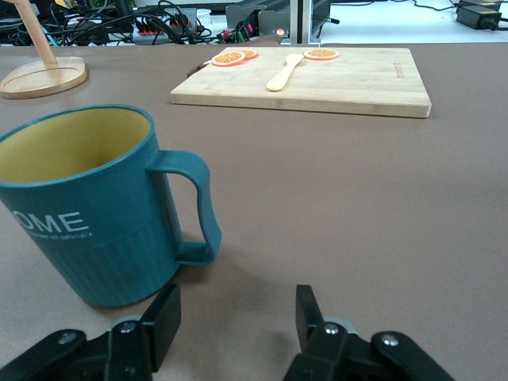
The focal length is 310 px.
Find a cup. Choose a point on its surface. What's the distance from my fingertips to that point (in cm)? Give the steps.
Where the fingertips would meet: pixel (237, 310), depth ≈ 16.4 cm
Cup: pixel (78, 213), depth ≈ 13.7 cm
Forward = object depth − fingertip depth = 13.7 − 16.4 = -2.7 cm
Right of the fingertips ≈ -6.9 cm
Down from the fingertips ≈ -5.3 cm
Total distance = √(forward² + right² + down²) = √((-2.7)² + (-6.9)² + (-5.3)²) = 9.1 cm
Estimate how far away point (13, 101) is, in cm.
48.6
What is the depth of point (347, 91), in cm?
38.8
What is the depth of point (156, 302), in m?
0.138
